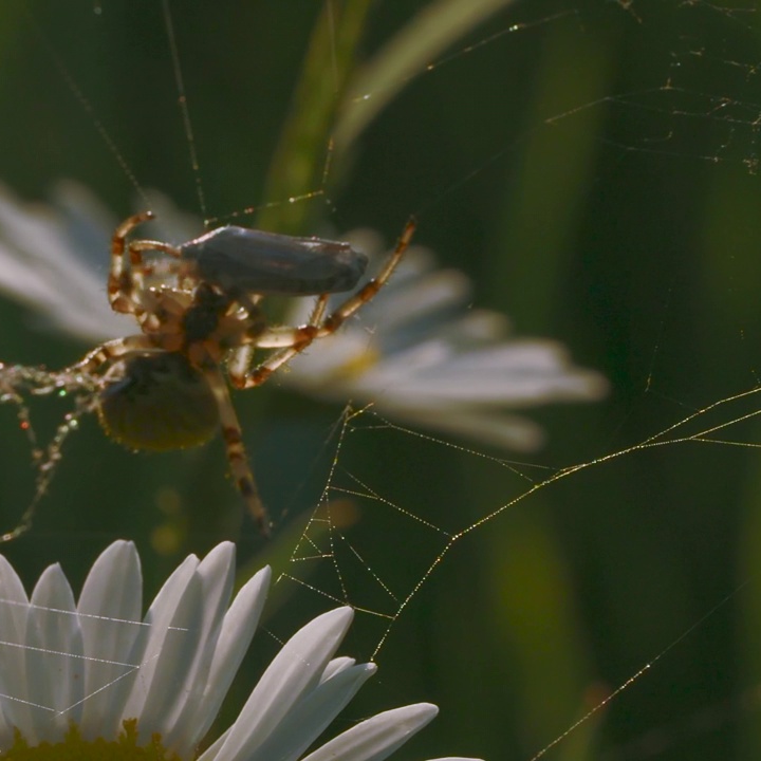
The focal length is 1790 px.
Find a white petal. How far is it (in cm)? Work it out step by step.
Location: (204, 642)
Edges: (178, 753), (226, 542)
Size in the image = sqrt((226 - 178)^2 + (753 - 542)^2) = 216 px
Physical size ≈ 1.2 cm
Distance from the camera = focal length * physical size / size in the image = 1790 * 1.2 / 216 = 9.9 cm
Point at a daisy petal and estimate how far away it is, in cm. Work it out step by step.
Location: (111, 636)
Edges: (101, 737), (119, 542)
Size in the image = sqrt((119 - 101)^2 + (737 - 542)^2) = 196 px
Physical size ≈ 1.1 cm
Distance from the camera = focal length * physical size / size in the image = 1790 * 1.1 / 196 = 10.0 cm
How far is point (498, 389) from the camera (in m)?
0.151
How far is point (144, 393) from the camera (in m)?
0.119
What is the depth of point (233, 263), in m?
0.116
